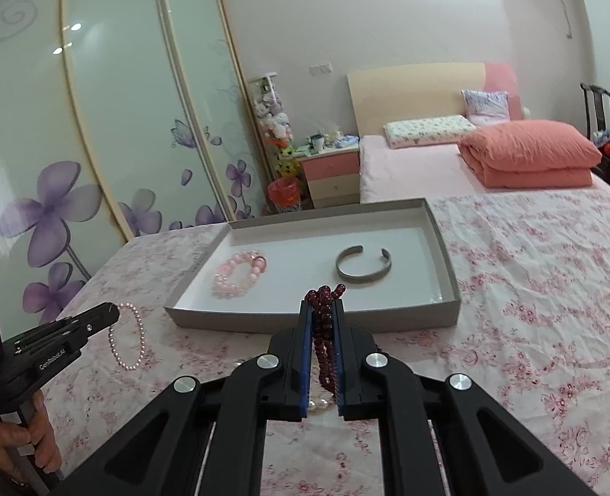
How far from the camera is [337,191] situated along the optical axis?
2.073 meters

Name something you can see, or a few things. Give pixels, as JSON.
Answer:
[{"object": "pearl strand", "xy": [127, 342]}]

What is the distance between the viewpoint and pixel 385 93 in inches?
70.92

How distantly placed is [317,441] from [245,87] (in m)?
2.447

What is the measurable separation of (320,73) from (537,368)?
2305 mm

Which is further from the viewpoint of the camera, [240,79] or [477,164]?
[240,79]

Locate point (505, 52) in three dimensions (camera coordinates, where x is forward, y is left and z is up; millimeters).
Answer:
(1332, -1655, 1639)

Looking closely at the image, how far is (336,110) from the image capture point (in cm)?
202.8

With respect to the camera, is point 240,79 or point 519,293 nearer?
point 519,293

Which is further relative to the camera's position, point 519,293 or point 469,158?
point 469,158

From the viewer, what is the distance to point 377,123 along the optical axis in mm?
1946

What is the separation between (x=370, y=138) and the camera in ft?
6.374

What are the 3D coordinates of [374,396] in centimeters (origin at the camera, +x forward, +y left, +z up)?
(6.7, -1.9, -4.3)

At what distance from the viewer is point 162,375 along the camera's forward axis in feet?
0.813

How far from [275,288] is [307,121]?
2.122 metres

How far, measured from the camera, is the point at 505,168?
0.868 m

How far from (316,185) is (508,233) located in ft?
6.138

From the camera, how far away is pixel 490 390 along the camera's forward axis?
0.492 feet
